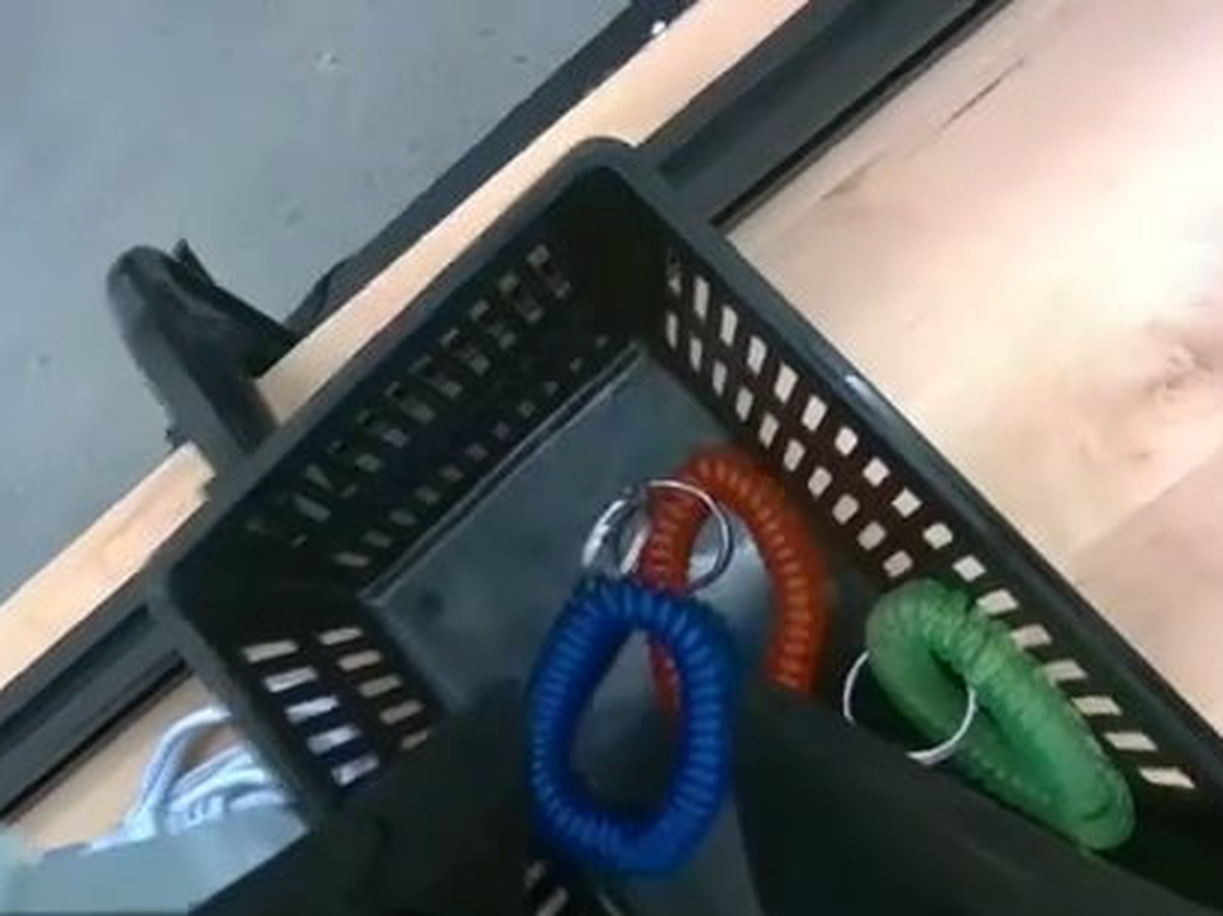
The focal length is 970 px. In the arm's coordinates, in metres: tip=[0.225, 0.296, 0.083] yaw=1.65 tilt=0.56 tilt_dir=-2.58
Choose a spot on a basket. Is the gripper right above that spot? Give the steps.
Basket: pixel (595, 353)
Where the gripper would land: (716, 704)
Error right in the image: about -0.023 m
Error up in the image: about 0.069 m
Image right, in the arm's axes = (cos(yaw), sin(yaw)) = (cos(1.65), sin(1.65)) = (-0.079, 0.997)
Image up, in the arm's axes = (-sin(yaw), cos(yaw)) = (-0.997, -0.079)
Move = error right * image right + error up * image up = -0.023 * (-0.079, 0.997) + 0.069 * (-0.997, -0.079) = (-0.067, -0.028) m
New position = tip + move = (0.225, 0.296) + (-0.067, -0.028) = (0.158, 0.268) m
Distance to move = sqrt((-0.067)^2 + (-0.028)^2) = 0.073 m
Lined up (within 0.02 m)? 0.073 >= 0.02, so no
